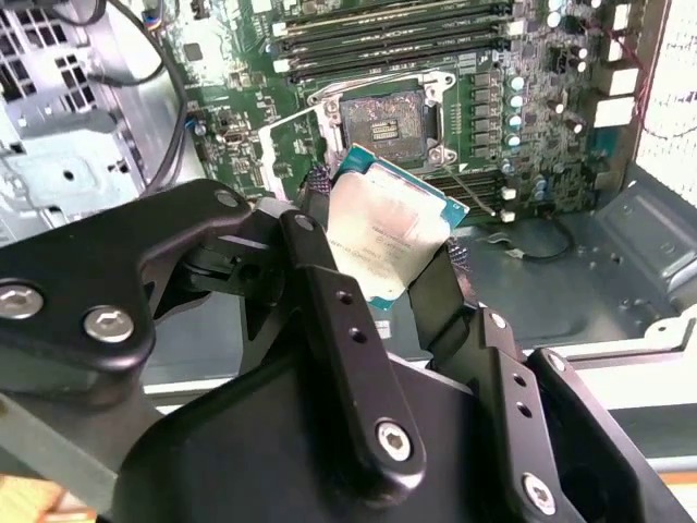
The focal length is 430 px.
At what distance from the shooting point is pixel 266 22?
278 mm

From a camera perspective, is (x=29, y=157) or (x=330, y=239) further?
(x=29, y=157)

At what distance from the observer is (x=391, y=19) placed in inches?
10.72

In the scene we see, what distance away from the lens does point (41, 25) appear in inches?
10.59

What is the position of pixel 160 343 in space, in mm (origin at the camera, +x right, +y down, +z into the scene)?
(-128, 58, 296)

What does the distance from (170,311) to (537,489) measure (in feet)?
0.26

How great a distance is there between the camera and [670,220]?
247 millimetres

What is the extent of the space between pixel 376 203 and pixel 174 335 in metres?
0.22

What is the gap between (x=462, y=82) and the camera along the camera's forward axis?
0.29 m

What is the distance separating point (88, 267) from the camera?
0.222 ft

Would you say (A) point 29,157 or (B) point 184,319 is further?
(B) point 184,319

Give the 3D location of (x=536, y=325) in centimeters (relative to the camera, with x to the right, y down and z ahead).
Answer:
(11.5, 4.0, 26.1)

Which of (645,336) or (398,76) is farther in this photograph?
(398,76)

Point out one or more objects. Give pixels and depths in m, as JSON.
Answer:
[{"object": "cpu cover", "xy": [284, 143], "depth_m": 0.323}]

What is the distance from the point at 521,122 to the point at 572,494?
276mm

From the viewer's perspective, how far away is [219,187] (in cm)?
10.7

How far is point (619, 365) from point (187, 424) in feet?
0.82

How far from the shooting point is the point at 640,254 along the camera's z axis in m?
0.25
